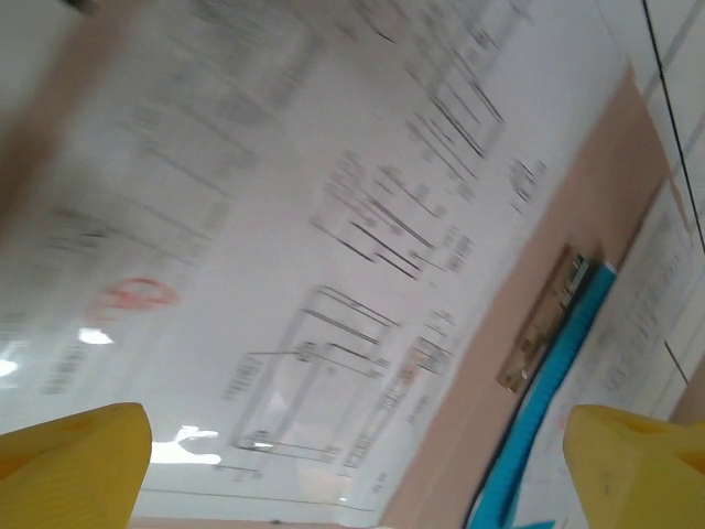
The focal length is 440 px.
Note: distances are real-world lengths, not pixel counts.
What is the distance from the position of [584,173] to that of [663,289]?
0.764 ft

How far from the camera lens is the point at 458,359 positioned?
24.1cm

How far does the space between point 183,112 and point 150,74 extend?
0.041 feet

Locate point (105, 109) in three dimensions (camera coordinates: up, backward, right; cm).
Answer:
(4.1, -11.2, -6.4)

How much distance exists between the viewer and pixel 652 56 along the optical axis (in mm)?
267

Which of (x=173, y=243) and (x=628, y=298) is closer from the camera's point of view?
(x=173, y=243)

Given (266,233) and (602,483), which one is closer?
(602,483)

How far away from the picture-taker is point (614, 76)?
9.72 inches

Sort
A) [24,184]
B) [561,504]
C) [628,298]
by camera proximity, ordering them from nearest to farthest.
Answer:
[24,184], [628,298], [561,504]

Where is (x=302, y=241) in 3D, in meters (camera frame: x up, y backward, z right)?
(0.009, -0.159, -0.018)

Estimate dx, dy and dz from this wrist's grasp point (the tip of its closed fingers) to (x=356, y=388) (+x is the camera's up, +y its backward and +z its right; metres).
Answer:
(-0.021, -0.106, 0.001)

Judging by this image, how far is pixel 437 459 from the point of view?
0.26 m

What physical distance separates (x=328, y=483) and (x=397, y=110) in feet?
0.56

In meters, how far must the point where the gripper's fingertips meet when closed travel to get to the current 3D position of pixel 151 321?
0.08

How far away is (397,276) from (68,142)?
0.13m

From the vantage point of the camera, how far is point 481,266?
227mm

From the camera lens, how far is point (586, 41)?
22.1 centimetres

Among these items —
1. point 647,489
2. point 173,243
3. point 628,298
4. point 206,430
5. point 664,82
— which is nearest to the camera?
point 647,489

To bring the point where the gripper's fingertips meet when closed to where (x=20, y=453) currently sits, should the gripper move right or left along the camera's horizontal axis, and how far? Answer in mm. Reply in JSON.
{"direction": "left", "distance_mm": 56}

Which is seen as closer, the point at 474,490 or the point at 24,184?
the point at 24,184

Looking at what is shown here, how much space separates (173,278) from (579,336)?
0.999ft

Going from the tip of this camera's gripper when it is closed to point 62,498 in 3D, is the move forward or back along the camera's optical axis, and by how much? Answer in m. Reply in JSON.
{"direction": "back", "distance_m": 0.026}

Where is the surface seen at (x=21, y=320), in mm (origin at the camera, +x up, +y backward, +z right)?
(-14, -115, -88)

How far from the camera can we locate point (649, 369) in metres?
0.47

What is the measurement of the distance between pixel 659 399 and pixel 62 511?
633 mm

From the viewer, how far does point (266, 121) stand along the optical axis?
0.14 meters

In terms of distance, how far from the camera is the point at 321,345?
0.18 metres
